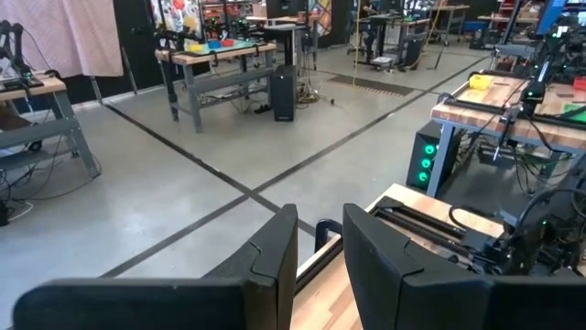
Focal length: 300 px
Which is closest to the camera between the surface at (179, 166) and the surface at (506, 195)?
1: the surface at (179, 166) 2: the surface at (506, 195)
2

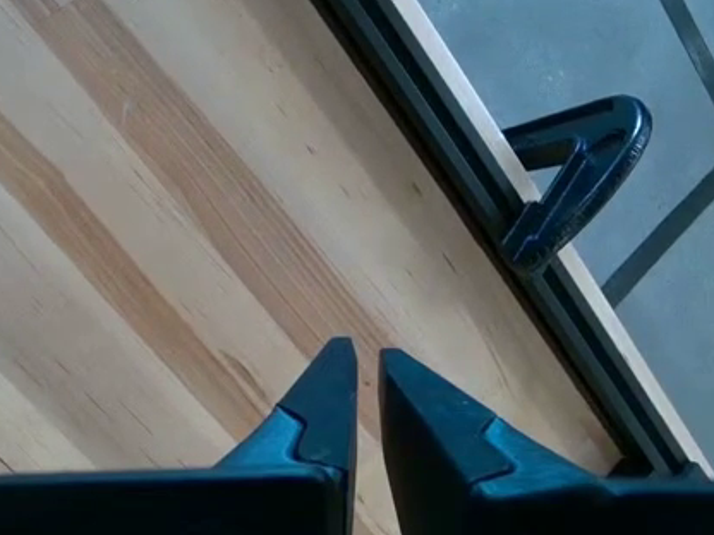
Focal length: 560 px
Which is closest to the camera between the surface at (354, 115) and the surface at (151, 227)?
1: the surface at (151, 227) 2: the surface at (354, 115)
1

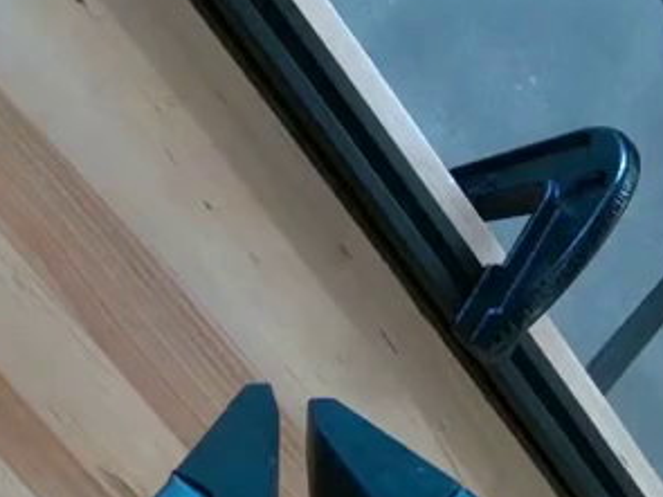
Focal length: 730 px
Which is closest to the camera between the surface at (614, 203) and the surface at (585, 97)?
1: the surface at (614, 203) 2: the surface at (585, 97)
1

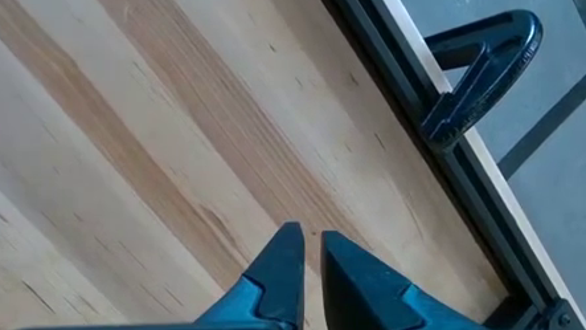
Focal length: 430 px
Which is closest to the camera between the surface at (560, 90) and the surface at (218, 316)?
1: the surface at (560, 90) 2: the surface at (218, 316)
2

